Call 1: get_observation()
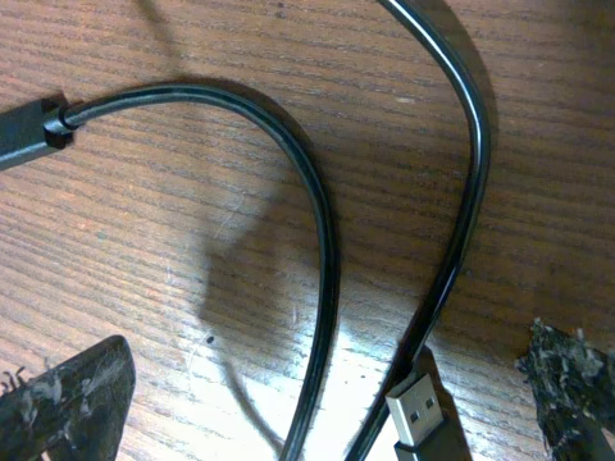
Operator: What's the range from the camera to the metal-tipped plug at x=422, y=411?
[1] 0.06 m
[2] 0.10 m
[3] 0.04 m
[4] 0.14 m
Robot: 2
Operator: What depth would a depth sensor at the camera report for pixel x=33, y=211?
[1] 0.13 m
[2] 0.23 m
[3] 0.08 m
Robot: 1
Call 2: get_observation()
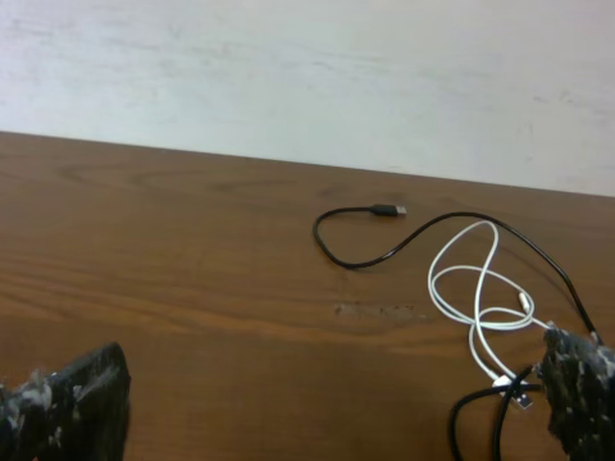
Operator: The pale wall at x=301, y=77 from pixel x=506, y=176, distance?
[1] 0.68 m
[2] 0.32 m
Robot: 2
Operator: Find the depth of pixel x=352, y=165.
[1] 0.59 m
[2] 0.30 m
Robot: 1
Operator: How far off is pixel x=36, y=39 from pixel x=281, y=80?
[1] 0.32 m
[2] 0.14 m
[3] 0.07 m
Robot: 1
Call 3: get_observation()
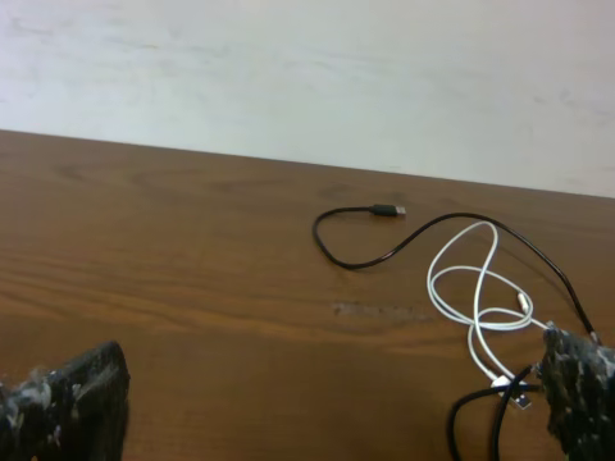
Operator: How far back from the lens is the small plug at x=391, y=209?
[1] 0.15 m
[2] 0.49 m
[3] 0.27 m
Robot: 2
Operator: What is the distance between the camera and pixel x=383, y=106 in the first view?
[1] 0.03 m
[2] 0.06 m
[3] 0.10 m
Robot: 3
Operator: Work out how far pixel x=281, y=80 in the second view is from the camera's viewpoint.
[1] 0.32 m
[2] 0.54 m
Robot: 2
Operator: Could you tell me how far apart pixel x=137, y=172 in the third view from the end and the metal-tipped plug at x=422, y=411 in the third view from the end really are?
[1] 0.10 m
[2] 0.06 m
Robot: 1
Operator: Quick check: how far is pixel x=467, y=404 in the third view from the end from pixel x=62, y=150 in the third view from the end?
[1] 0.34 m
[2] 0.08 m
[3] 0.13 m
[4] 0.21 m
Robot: 3
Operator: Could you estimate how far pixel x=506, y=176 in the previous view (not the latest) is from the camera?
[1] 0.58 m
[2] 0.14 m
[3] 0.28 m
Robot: 1
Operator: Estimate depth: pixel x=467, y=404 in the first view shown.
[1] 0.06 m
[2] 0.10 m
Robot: 2
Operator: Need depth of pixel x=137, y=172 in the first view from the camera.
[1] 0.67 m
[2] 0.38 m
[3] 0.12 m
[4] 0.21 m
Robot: 3
